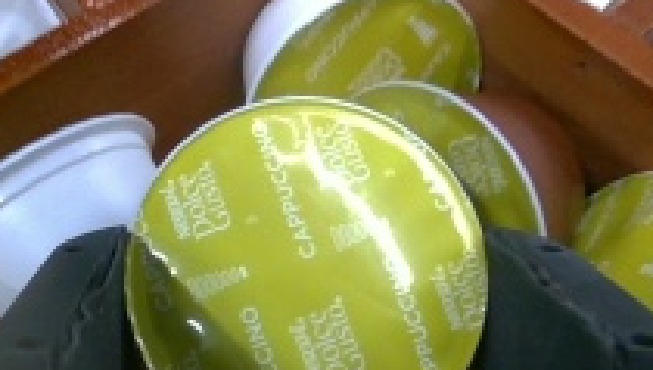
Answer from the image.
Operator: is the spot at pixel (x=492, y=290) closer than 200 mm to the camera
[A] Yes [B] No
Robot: A
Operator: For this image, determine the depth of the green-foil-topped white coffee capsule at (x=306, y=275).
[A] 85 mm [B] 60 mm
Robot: A
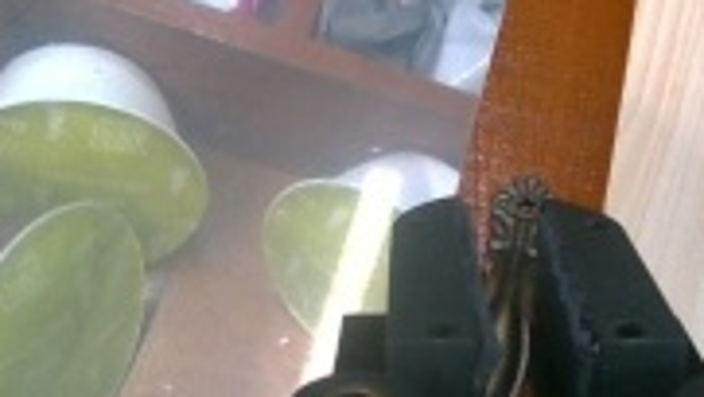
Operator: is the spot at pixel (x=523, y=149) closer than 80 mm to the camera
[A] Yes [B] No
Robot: B
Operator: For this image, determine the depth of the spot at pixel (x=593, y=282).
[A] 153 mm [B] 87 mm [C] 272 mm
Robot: B
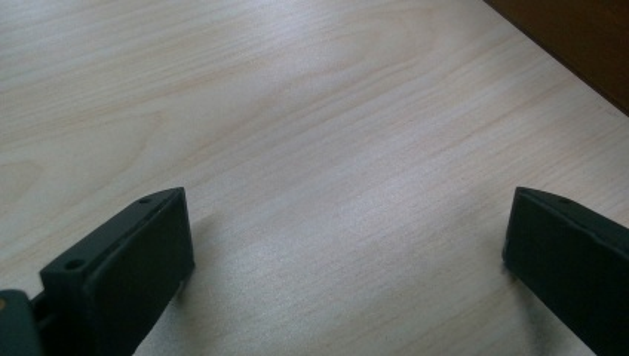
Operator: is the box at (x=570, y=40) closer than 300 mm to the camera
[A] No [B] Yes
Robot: B
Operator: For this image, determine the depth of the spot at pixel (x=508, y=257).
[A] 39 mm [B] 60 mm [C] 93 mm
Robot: C
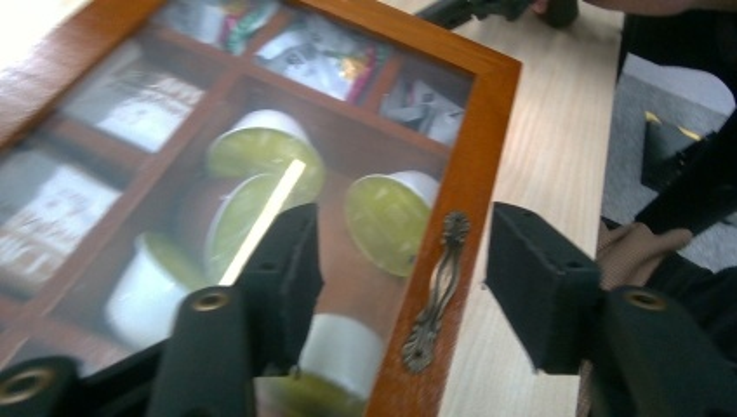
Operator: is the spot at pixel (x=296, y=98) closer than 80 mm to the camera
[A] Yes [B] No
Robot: B
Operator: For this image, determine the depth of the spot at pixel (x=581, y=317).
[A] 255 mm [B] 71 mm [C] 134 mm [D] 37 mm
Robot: B
